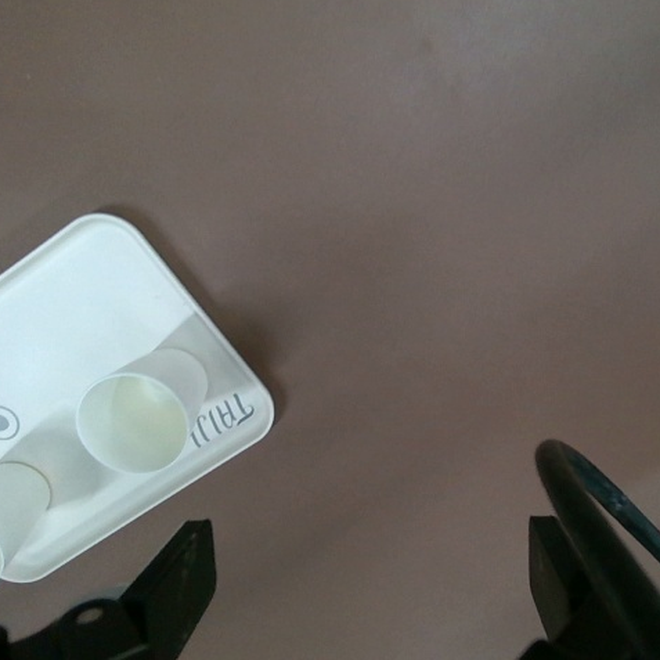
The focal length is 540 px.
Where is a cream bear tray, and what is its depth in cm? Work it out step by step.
Location: (90, 300)
Opposite edges: (2, 275), (150, 507)
Apparent span = sqrt((150 - 2)^2 + (507 - 275)^2) = 275 px
Physical span: about 22.5 cm
Depth = focal length * physical span / apparent span = 540 * 22.5 / 275 = 44.2 cm
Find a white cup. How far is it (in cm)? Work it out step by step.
Location: (136, 414)
Opposite edges: (86, 448), (207, 383)
Apparent span = sqrt((207 - 86)^2 + (448 - 383)^2) = 137 px
Physical span: about 9.5 cm
Depth = focal length * physical span / apparent span = 540 * 9.5 / 137 = 37.4 cm
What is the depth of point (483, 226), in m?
0.421
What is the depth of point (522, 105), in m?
0.396
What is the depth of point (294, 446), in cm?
46.8
